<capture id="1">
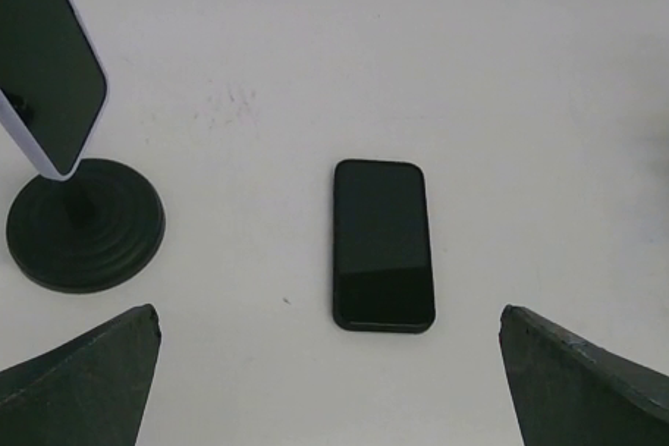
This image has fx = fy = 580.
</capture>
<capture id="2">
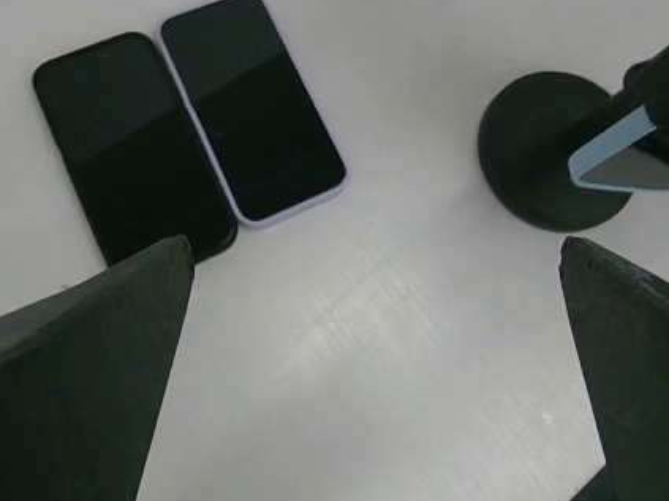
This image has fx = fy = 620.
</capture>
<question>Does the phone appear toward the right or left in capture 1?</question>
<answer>left</answer>
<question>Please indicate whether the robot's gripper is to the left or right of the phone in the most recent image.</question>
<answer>right</answer>
